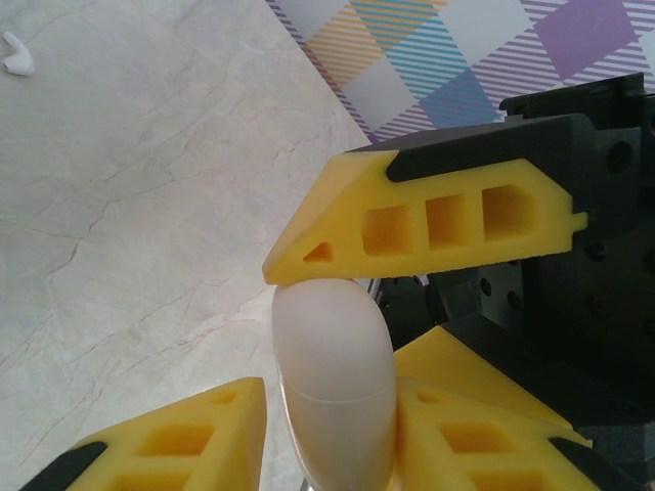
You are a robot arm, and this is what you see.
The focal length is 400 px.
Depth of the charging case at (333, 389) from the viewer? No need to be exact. About 0.07 metres.
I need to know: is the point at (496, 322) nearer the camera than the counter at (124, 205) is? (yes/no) Yes.
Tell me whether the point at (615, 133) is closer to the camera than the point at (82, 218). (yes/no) Yes.
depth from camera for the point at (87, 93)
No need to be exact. About 0.30 metres.
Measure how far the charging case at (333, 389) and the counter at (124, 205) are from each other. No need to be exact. About 0.27 metres.
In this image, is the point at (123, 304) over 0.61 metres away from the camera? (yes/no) No.
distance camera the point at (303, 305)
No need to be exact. About 0.07 metres.
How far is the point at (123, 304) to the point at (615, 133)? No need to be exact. About 0.27 metres.
